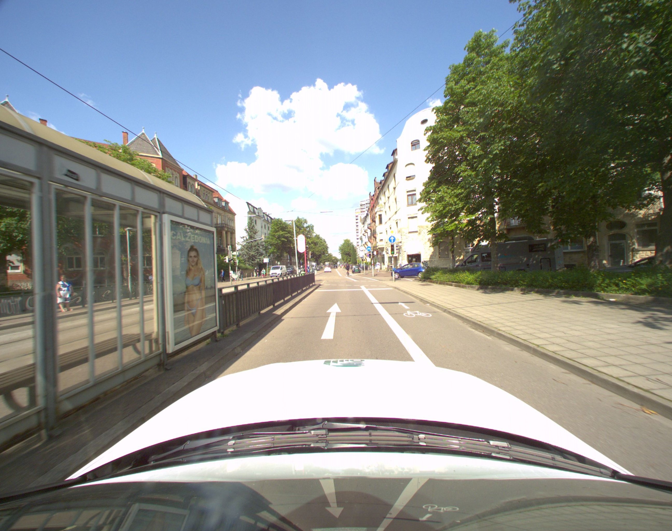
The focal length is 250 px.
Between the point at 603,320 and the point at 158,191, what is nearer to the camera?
the point at 158,191

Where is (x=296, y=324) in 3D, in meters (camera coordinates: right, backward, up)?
(-1.12, -6.42, -1.52)

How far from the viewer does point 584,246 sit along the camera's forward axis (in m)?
21.8

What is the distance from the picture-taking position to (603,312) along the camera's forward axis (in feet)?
19.7

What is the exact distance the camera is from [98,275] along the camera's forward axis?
2.51 meters

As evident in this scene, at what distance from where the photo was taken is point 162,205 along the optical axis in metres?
3.42

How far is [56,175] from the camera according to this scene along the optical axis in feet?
7.03

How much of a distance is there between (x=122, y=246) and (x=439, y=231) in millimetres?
26045

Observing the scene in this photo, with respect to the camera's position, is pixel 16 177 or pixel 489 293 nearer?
pixel 16 177

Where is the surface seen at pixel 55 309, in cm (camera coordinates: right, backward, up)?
(-242, -213, -38)

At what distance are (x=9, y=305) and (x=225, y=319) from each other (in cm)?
336

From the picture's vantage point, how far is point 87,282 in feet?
7.95

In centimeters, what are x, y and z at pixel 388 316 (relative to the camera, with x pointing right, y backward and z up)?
(139, -728, -149)

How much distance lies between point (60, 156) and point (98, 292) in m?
1.25

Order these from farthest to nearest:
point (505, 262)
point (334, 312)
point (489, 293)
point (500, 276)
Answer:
point (505, 262), point (500, 276), point (489, 293), point (334, 312)

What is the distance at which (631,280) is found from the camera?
7.09 m

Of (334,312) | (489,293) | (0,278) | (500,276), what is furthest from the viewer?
(500,276)

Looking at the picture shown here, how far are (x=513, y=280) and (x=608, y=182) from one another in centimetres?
533

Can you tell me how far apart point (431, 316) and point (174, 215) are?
6.48 meters

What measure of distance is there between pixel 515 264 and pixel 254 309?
16.6 meters

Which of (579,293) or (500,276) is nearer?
(579,293)

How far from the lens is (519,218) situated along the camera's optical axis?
14459 millimetres

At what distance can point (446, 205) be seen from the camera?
1315 centimetres
